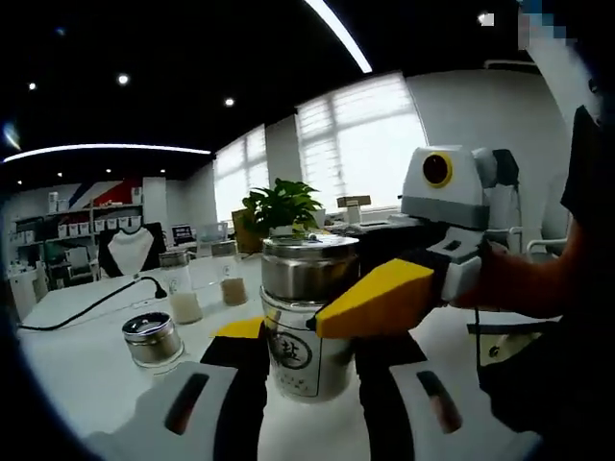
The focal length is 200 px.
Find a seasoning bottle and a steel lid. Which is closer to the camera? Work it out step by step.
Seasoning bottle: pixel (225, 256), depth ≈ 34.4 cm
Steel lid: pixel (317, 245), depth ≈ 7.4 cm
Compare the depths: 7.4 < 34.4
Answer: steel lid
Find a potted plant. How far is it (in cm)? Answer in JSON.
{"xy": [282, 208], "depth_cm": 93.7}
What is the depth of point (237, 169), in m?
3.543
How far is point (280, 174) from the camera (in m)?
2.961
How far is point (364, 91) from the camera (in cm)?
216.4
